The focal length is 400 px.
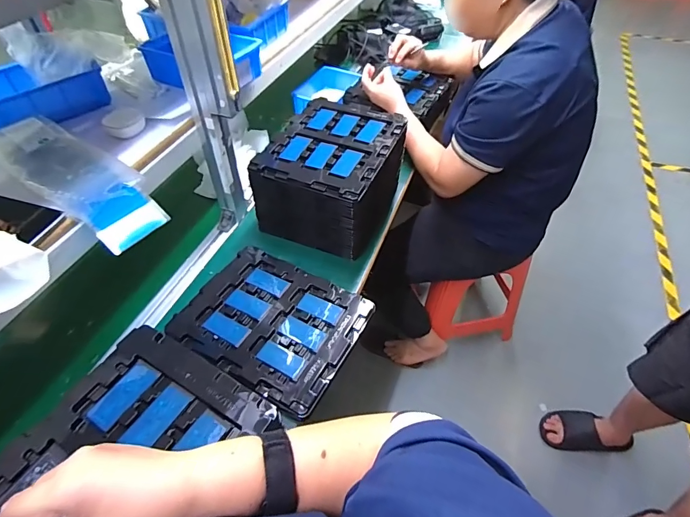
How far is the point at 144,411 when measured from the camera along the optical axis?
1.417 ft

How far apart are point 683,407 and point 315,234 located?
82.2cm

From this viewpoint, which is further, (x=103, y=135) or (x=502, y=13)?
(x=502, y=13)

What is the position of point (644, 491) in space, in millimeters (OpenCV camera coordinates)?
(923, 716, 1222)

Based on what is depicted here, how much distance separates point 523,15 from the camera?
0.779 m

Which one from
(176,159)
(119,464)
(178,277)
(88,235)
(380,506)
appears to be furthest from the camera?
(178,277)

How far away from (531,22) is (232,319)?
0.794m

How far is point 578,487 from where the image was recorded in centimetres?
125.5

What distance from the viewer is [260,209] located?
795mm

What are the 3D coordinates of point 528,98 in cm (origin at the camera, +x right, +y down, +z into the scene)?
(34.9, -30.4, 75.2)

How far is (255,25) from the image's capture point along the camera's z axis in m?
0.842

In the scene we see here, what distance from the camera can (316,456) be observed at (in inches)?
12.25

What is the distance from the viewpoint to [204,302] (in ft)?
2.212

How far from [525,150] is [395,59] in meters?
0.415

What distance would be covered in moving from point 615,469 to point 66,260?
5.150 ft

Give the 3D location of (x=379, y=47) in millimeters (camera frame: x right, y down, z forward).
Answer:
(121, -731, 1376)

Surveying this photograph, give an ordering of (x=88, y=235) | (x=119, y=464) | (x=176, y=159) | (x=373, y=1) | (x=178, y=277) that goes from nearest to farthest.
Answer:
(x=119, y=464) < (x=88, y=235) < (x=176, y=159) < (x=178, y=277) < (x=373, y=1)

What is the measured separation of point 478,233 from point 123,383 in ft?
2.823

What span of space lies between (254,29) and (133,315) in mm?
624

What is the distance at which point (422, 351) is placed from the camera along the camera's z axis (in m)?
1.424

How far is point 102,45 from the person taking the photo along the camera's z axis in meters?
0.784

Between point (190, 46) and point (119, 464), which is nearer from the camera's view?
point (119, 464)

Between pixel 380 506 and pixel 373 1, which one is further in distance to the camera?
pixel 373 1
